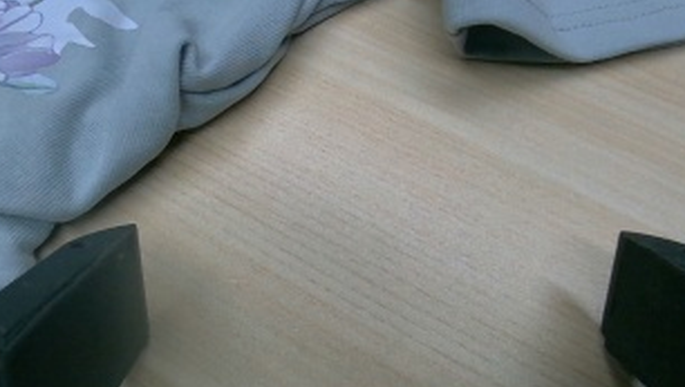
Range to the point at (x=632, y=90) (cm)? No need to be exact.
13
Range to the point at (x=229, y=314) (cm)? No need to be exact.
10
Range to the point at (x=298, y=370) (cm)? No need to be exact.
9
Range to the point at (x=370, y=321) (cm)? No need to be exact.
10
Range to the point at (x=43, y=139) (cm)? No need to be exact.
10
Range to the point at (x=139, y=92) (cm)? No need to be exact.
11
